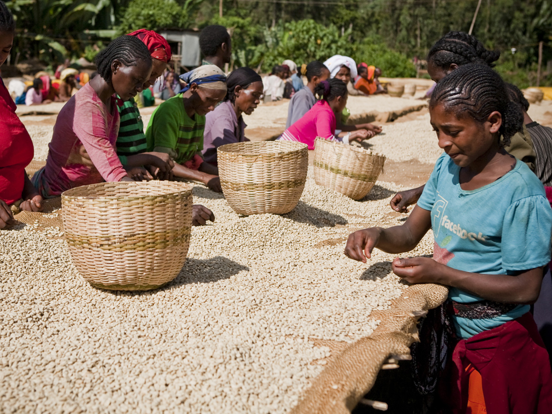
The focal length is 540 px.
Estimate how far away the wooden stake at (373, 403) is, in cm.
165.6
